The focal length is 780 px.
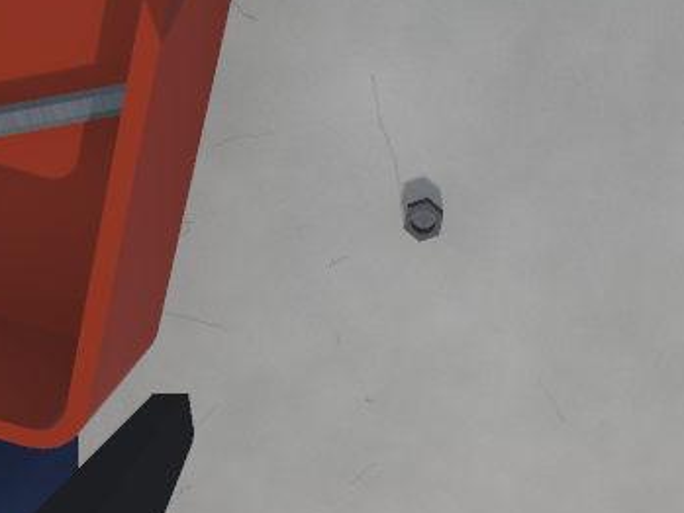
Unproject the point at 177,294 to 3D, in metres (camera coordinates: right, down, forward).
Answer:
(-0.046, 0.011, 0.224)

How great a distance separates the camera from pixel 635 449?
0.728 ft

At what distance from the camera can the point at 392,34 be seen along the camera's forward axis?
0.193m

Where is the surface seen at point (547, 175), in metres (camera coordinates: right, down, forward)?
(0.054, -0.021, 0.199)

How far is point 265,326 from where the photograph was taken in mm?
224

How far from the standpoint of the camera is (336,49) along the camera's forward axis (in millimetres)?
196

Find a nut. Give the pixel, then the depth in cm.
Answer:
(414, 228), 20.5 cm

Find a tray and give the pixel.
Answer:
[4,218]

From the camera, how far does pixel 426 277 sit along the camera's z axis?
21.3cm

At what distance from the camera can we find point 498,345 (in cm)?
21.7

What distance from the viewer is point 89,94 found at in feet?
0.654

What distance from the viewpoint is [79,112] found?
0.200m
